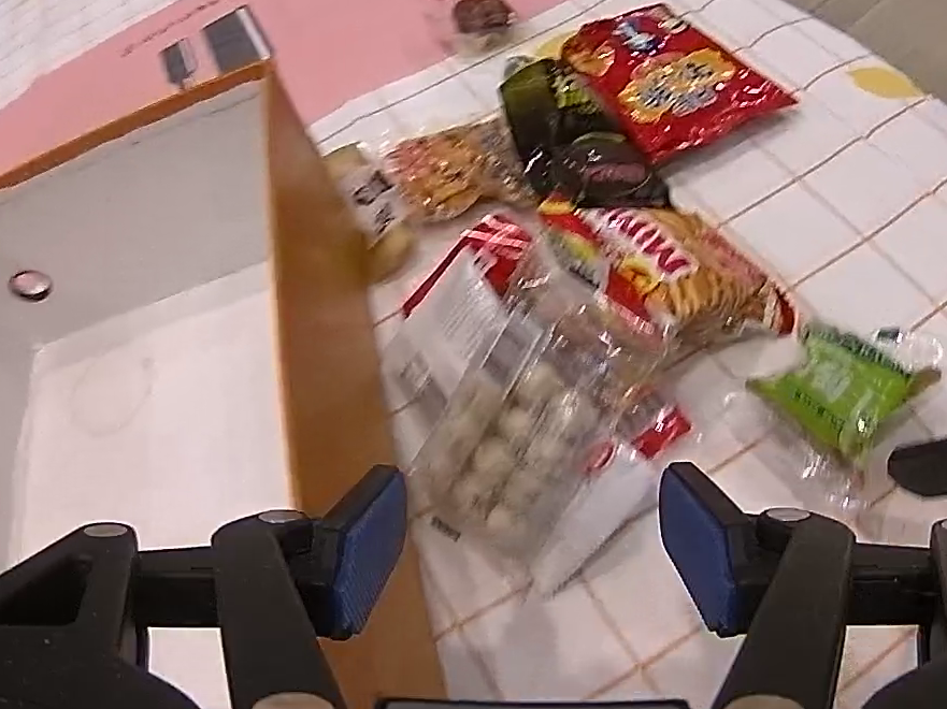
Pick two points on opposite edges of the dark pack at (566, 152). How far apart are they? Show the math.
Real span ≈ 5.8 cm
Opposite edges: (526, 183), (615, 116)
Apparent span = √((615 − 526)² + (183 − 116)²) = 111 px
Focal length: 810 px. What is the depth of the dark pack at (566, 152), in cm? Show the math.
Depth = focal length × real span ÷ apparent span = 810 × 5.8 ÷ 111 = 42.3 cm
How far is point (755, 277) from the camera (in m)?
0.324
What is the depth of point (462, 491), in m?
0.294
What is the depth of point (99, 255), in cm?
37.8
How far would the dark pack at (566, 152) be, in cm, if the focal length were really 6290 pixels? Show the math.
Depth = focal length × real span ÷ apparent span = 6290 × 5.8 ÷ 111 = 328.7 cm
